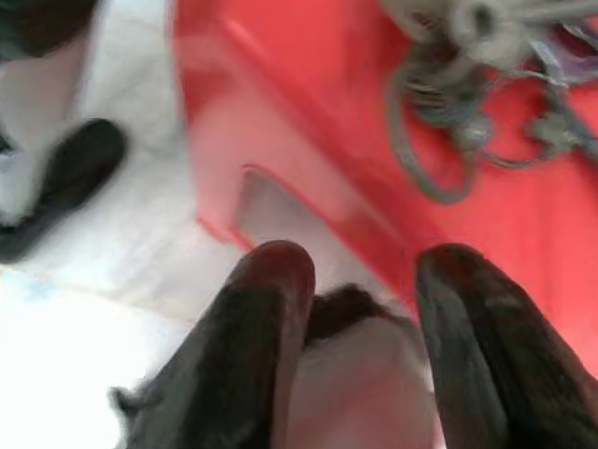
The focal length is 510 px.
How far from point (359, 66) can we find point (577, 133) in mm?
63

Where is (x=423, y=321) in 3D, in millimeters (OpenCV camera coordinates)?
(27, 21, 108)

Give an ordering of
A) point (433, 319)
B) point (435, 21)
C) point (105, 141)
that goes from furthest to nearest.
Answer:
point (105, 141) > point (435, 21) > point (433, 319)

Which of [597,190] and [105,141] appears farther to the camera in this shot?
[105,141]

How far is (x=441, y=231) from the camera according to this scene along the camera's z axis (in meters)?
0.136

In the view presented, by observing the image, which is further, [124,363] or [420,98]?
[124,363]

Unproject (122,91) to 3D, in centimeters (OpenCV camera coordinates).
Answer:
(-20.0, -15.1, 57.8)

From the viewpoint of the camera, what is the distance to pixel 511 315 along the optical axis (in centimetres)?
6.7

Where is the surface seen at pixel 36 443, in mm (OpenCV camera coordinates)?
(-273, 229, 528)

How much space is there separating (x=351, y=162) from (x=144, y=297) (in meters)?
0.461

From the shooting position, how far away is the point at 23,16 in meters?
0.263

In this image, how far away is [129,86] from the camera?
580 millimetres

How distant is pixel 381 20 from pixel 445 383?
0.105 meters

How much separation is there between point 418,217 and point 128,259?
47.5cm

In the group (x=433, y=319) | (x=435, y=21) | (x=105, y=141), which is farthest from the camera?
(x=105, y=141)

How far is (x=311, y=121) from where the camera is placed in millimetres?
140

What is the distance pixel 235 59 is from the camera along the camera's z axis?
143 mm

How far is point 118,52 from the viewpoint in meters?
0.584

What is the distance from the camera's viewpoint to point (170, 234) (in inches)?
22.07

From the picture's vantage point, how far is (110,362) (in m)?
0.541

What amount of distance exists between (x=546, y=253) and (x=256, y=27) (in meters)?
0.103

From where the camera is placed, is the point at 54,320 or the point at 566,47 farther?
the point at 54,320

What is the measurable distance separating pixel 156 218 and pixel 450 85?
0.479m
